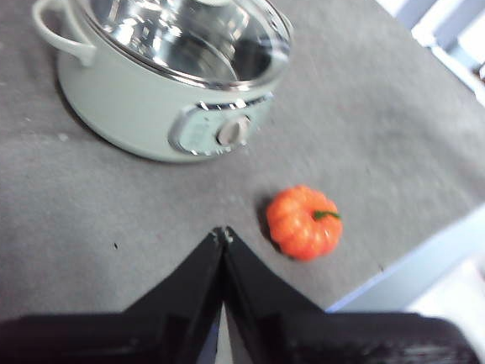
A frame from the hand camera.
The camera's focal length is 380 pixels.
- Give me the side offset to the orange pumpkin near <304, 220>, measured from the fingertips.
- Right by 0.088 metres
- From the tips of the fingers, how far is it to the round knob near <234, 130>?
- 0.266 metres
- Suppose you drive the end effector forward by 0.1 metres. Would you still come up short of the orange pumpkin near <304, 220>?
- Yep
